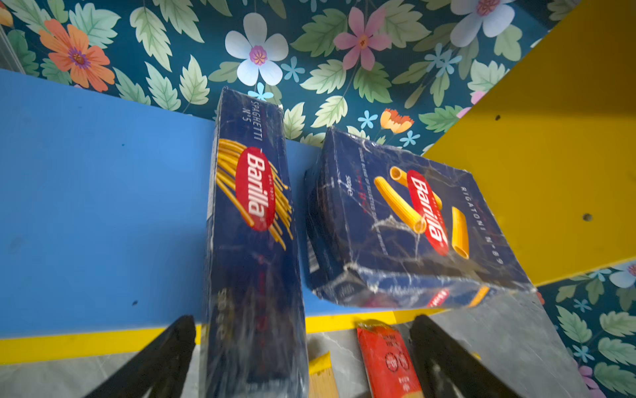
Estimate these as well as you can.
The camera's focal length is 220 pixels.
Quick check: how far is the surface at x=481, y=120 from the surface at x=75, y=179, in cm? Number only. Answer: 42.1
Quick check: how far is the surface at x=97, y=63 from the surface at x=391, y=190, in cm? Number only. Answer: 44.8
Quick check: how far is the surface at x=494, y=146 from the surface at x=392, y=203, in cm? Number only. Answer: 17.0
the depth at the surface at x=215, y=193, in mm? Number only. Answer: 171
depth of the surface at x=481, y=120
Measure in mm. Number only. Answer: 280
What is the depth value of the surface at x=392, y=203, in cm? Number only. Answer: 20.2
